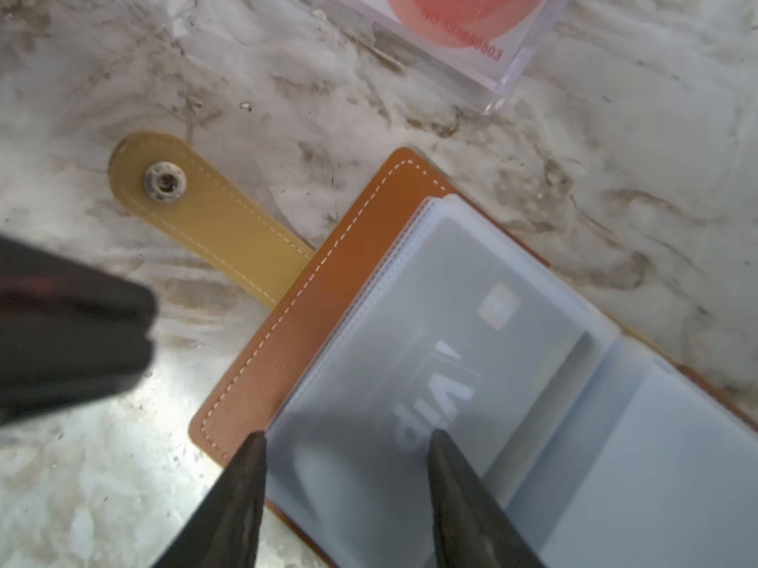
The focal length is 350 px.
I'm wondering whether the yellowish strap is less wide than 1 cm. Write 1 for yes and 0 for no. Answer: 0
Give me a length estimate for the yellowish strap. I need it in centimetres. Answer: 7.3 cm
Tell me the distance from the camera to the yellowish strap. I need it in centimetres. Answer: 11.2 cm
